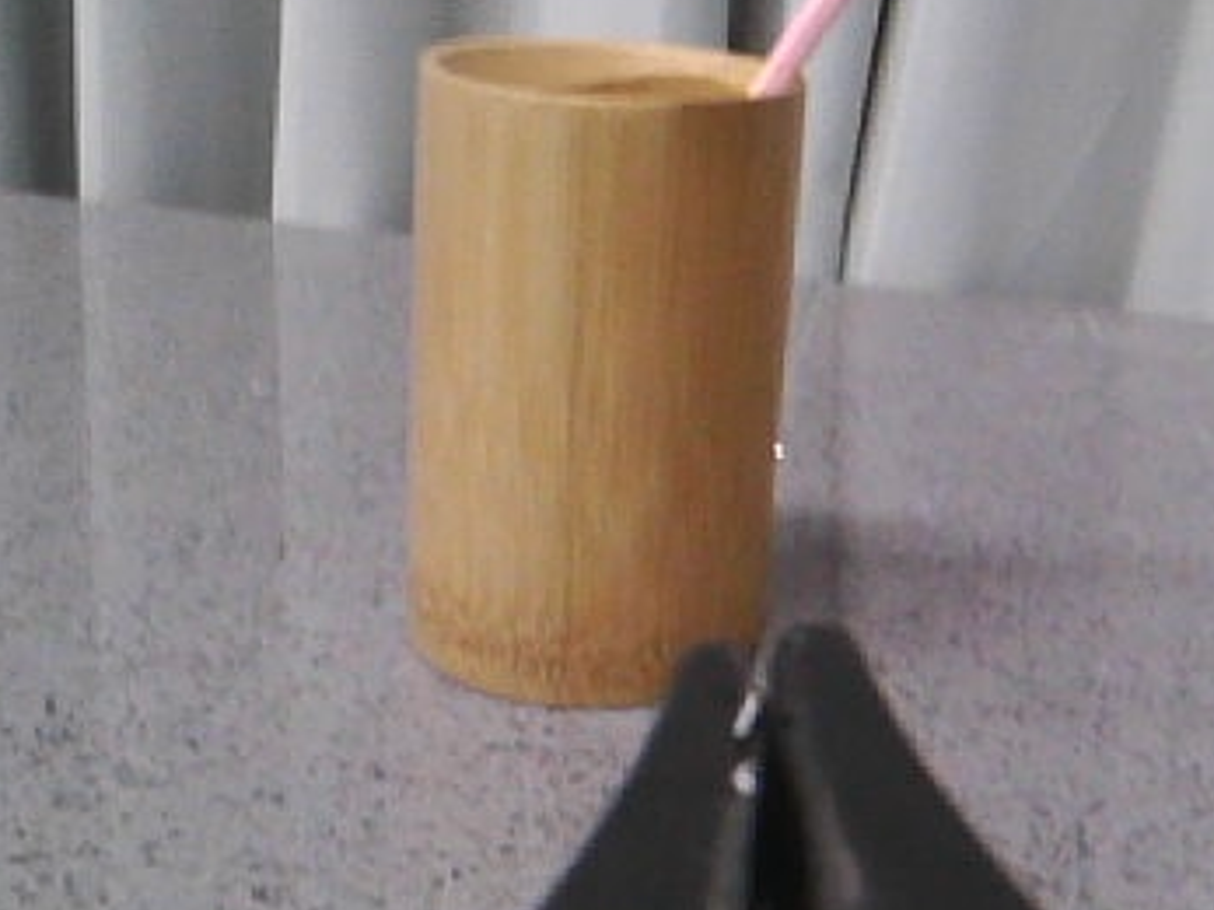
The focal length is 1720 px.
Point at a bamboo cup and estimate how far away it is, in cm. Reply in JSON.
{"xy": [607, 194], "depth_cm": 32.1}
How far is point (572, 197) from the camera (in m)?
0.321
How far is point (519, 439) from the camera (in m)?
0.339
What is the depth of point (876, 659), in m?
0.387
